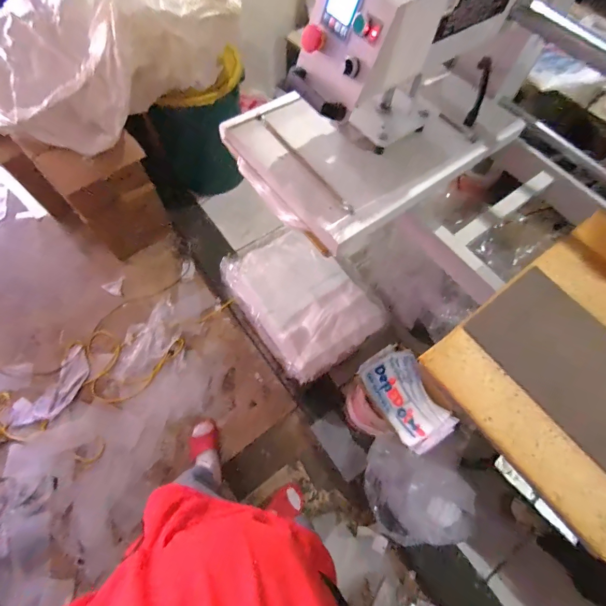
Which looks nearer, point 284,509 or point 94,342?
point 284,509

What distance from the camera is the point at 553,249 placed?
2.506ft

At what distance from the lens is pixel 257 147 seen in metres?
0.769

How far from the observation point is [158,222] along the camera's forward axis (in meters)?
1.771

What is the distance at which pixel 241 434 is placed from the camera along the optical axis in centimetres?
144.4

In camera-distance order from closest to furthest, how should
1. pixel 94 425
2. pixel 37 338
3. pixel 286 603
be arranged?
pixel 286 603 → pixel 94 425 → pixel 37 338

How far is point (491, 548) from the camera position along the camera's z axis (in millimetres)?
1235

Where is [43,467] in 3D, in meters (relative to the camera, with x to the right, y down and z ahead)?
(-1.025, 0.652, 1.345)

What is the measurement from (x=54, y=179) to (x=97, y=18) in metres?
0.551

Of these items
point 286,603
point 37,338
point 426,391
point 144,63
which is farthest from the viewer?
point 37,338

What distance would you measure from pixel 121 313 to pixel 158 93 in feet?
3.142

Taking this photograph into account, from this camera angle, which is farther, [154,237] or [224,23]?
[154,237]

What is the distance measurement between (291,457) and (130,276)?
1197 mm

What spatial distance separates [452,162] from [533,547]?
4.364 ft

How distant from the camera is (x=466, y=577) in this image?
1245mm

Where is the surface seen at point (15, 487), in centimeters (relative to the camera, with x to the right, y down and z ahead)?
(-110.0, 70.6, 130.2)

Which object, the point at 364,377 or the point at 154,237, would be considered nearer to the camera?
the point at 364,377

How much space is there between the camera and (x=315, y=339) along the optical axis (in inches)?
40.82

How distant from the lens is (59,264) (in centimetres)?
177.4

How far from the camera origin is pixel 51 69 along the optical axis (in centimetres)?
117.5

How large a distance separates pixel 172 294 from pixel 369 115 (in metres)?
1.260

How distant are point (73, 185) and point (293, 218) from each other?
3.438ft

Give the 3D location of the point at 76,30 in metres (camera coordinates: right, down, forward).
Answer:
(-0.759, -0.914, 1.143)
